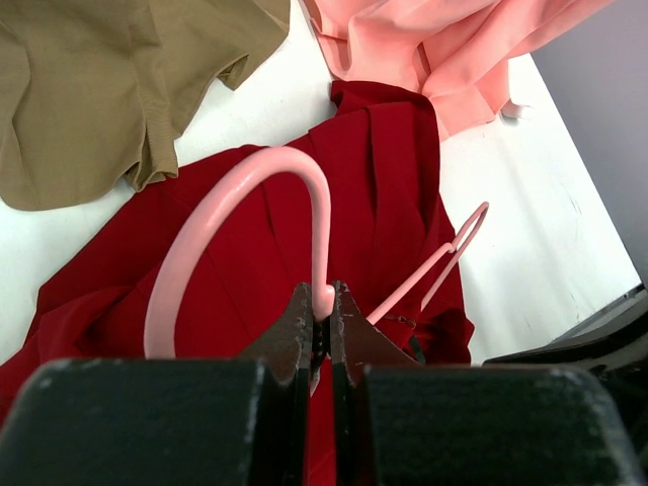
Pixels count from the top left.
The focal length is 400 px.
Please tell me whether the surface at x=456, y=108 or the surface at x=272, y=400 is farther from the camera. surface at x=456, y=108
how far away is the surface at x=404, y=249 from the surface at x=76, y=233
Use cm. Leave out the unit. 25.0
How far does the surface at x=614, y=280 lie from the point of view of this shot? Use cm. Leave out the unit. 52.1
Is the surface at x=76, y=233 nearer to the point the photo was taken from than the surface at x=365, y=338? No.
